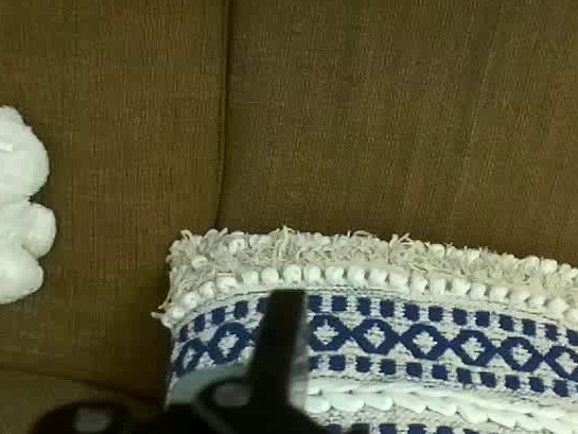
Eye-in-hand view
1. Tell which is farther away: pixel (250, 397) or pixel (268, 48). Answer in a sentence.
Pixel (268, 48) is the more distant one.
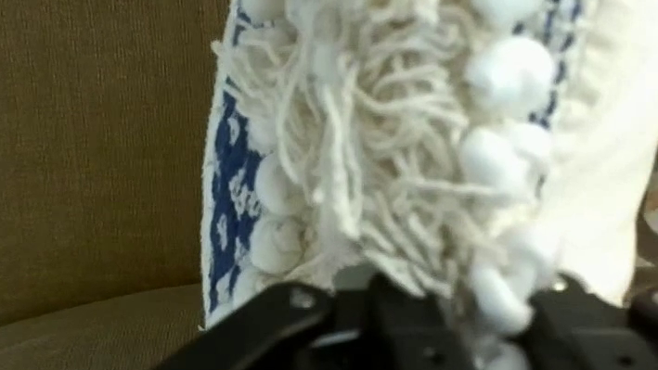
2. Tell which is farther away: pixel (341, 295) or pixel (183, 161). Answer in a sentence.
Pixel (183, 161) is the more distant one.
